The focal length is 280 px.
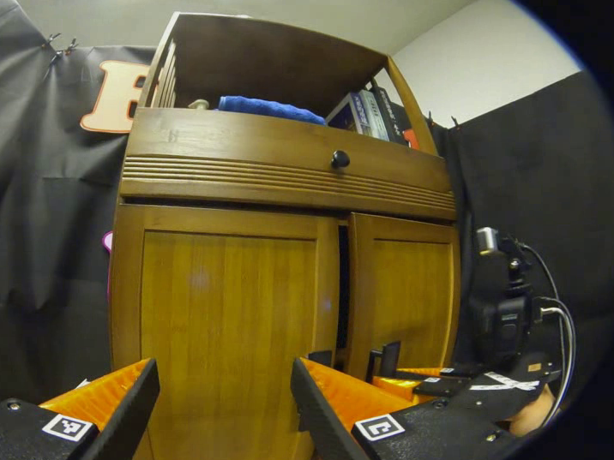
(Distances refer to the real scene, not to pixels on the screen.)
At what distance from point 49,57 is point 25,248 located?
0.736m

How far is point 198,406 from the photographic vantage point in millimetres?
235

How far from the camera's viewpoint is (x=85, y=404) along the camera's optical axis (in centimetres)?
6.1

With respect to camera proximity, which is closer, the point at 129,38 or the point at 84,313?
the point at 84,313

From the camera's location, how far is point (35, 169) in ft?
1.335

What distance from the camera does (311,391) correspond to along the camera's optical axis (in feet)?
0.377

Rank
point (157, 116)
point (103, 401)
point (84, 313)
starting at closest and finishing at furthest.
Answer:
1. point (103, 401)
2. point (157, 116)
3. point (84, 313)

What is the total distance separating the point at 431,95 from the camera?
1447mm

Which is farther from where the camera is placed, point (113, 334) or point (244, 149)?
point (244, 149)

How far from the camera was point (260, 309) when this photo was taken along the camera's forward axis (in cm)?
28.9

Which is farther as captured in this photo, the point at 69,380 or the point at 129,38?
the point at 129,38

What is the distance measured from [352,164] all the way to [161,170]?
10.04 inches

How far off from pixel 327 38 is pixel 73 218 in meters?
0.818

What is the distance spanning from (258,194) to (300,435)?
37.2 centimetres

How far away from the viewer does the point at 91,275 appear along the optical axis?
0.496m

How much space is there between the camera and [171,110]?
0.971ft

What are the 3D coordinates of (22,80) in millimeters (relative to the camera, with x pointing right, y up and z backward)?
(-697, 493, -312)

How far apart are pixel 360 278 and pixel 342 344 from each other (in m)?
0.100

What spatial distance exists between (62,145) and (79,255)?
348 millimetres

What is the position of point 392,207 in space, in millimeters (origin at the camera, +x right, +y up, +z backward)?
(128, 36, -391)

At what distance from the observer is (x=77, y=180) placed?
488mm

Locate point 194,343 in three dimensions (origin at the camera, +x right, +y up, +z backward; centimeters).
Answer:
(-11.2, -13.8, -24.9)

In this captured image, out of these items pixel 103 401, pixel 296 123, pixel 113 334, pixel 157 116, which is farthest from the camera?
pixel 296 123
